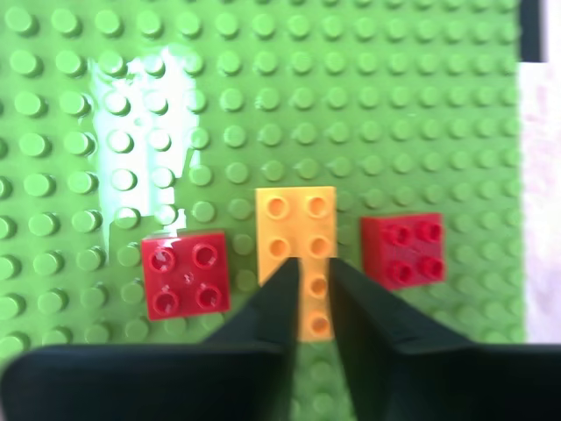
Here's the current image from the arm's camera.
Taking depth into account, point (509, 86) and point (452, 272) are 10.5 cm apart.
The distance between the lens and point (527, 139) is 18.9 cm.
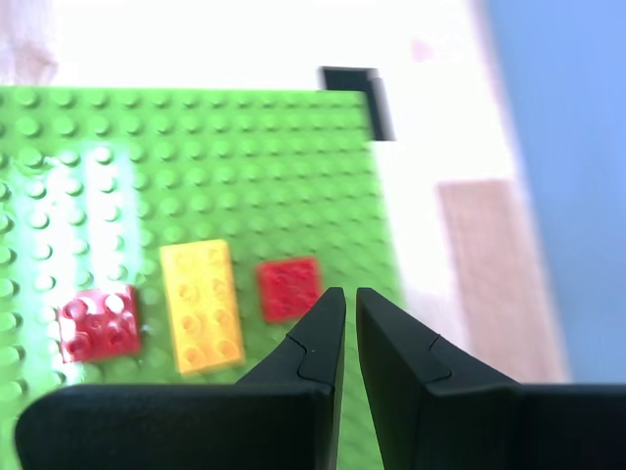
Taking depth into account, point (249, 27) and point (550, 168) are 26.0 cm apart.
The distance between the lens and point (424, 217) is 28.3 cm.
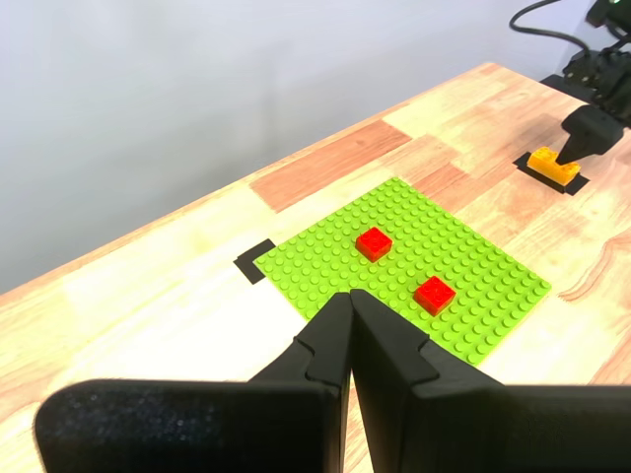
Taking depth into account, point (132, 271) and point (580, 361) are 50.9 cm apart.
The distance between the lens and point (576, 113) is 47.7 cm.
